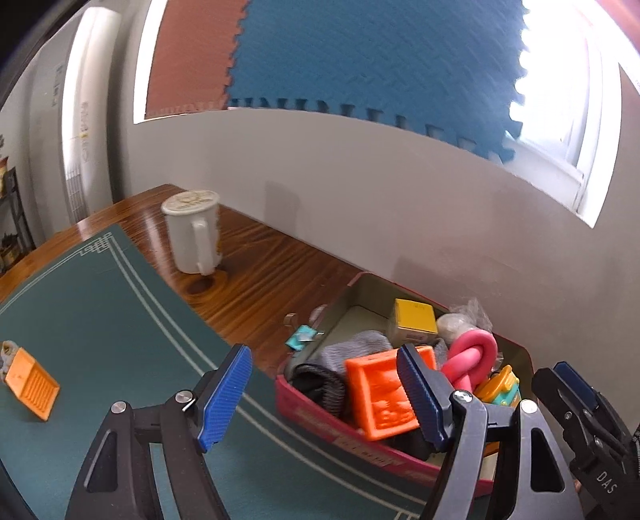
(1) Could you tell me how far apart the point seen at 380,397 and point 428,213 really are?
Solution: roughly 0.247m
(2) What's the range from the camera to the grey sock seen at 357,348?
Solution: roughly 0.206m
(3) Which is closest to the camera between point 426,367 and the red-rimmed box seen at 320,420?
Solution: point 426,367
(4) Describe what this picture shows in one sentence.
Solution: Dark gripper jaws with blue pads reach over a wooden table with a green mat, where a bin full of assorted small items sits near a white mug, with foam mats covering part of the window behind.
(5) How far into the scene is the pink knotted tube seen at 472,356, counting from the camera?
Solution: roughly 0.163m
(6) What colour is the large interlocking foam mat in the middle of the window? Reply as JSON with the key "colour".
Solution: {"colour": "blue"}
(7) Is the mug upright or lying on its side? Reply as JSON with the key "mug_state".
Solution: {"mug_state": "upright"}
